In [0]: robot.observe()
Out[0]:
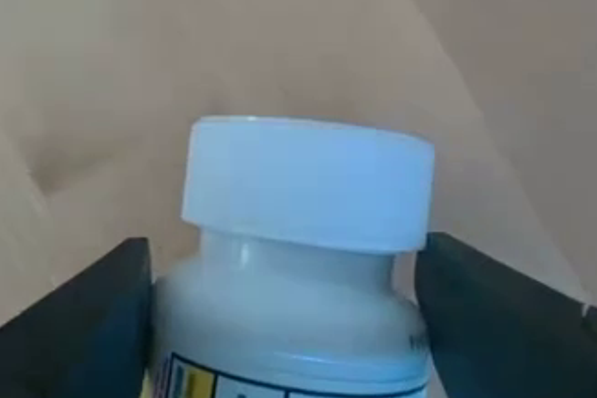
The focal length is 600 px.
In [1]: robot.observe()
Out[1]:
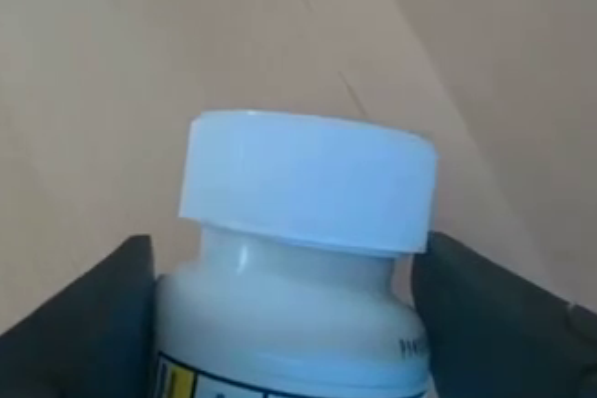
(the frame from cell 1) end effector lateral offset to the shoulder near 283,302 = 0.1 inches left
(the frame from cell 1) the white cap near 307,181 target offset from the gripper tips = 0.0 inches right, 0.9 inches up and 0.7 inches back
